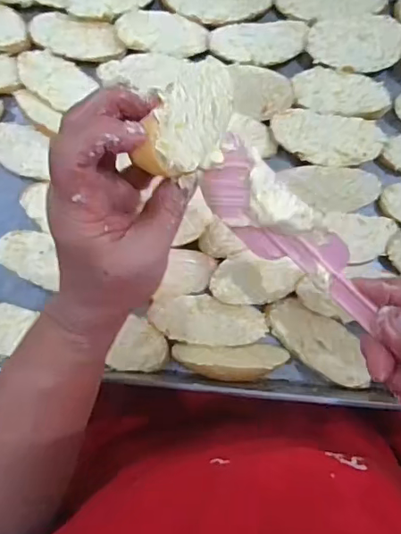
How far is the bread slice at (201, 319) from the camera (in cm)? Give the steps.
Endpoints: (148, 319), (265, 319)
True size ≈ 9.4 cm
Apparent size = 265 − 148 = 117 px
Focal length ≈ 500 px
Distance from the camera = focal length × true size ÷ apparent size = 500 × 9.4 ÷ 117 = 40.2 cm
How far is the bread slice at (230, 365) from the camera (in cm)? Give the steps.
Endpoints: (173, 359), (290, 358)
True size ≈ 9.3 cm
Apparent size = √((290 − 173)² + (359 − 358)²) = 117 px
Distance from the camera = focal length × true size ÷ apparent size = 500 × 9.3 ÷ 117 = 39.7 cm
